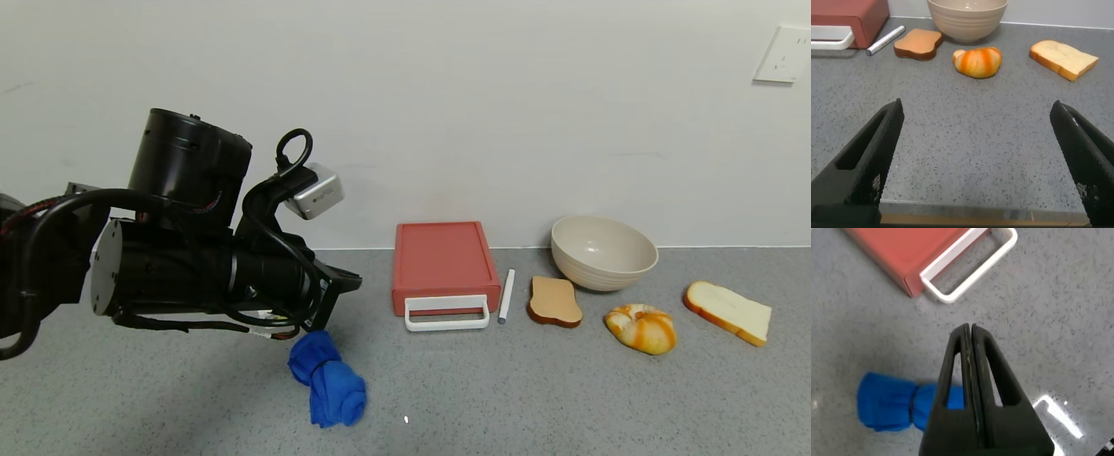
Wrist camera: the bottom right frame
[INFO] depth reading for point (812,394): 0.329 metres
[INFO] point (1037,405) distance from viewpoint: 0.337 metres
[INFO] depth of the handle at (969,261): 0.374 metres
